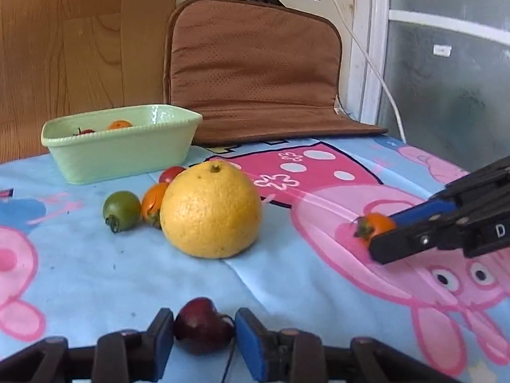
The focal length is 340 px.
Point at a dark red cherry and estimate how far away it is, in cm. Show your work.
Position in the image: (202, 326)
Edge pixels: (181, 308), (223, 349)
Span in the image = √((223 - 181)² + (349 - 308)²) = 59 px
Actual span ≈ 2.7 cm
Distance = focal length × actual span / span in the image = 340 × 2.7 / 59 = 15.6 cm
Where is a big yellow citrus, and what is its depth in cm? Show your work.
Position in the image: (211, 210)
Edge pixels: (160, 209), (261, 209)
Span in the image = 261 - 160 = 101 px
Actual span ≈ 6.4 cm
Distance = focal length × actual span / span in the image = 340 × 6.4 / 101 = 21.5 cm
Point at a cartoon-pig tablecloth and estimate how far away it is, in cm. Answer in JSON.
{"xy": [74, 262], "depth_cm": 21.8}
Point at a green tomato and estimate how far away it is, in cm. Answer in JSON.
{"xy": [122, 210], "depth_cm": 24.1}
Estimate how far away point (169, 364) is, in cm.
15.4
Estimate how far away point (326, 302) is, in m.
0.190
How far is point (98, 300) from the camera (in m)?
0.189
